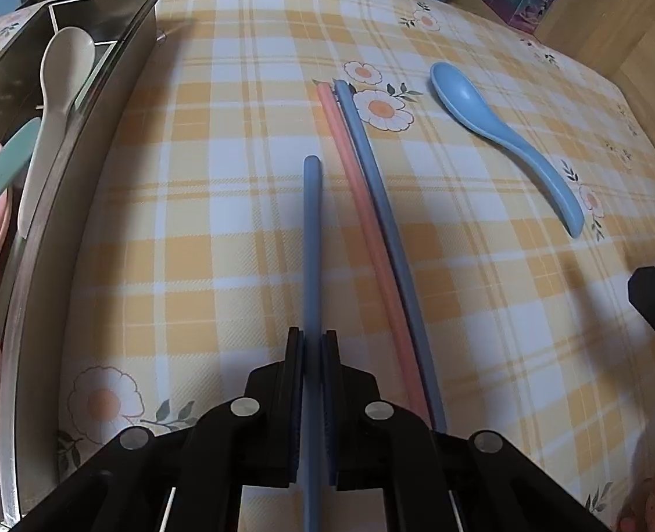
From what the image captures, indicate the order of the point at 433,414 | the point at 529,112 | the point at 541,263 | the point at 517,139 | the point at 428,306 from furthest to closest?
the point at 529,112 > the point at 517,139 > the point at 541,263 > the point at 428,306 > the point at 433,414

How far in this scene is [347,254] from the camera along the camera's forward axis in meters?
0.151

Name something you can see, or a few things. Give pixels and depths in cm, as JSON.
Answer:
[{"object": "cream spoon", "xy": [52, 95], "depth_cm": 13.2}, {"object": "blue chopstick", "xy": [311, 234], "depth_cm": 15.0}, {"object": "blue spoon", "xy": [505, 142], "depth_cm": 19.8}, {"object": "pink chopstick", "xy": [360, 205], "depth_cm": 16.4}, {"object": "metal tray", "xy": [22, 269], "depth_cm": 7.9}]

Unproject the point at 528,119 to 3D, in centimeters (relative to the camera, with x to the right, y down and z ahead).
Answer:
(16.7, -11.7, 24.3)

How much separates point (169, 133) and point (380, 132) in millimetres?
114

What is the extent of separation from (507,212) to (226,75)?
0.184 meters

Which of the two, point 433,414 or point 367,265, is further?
point 367,265

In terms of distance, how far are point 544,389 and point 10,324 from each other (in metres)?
0.215

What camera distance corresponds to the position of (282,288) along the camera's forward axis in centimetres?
13.9

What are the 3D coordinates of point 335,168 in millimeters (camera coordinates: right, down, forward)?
(4, -48, 170)

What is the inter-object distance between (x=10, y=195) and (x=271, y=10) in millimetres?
232

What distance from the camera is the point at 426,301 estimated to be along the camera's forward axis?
0.151 meters

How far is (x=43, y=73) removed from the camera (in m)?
0.131

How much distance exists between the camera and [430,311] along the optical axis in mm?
149

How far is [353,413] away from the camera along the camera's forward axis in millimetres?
77

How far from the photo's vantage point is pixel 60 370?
103mm

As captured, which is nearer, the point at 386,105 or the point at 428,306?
the point at 428,306

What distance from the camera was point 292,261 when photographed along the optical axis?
0.474 ft
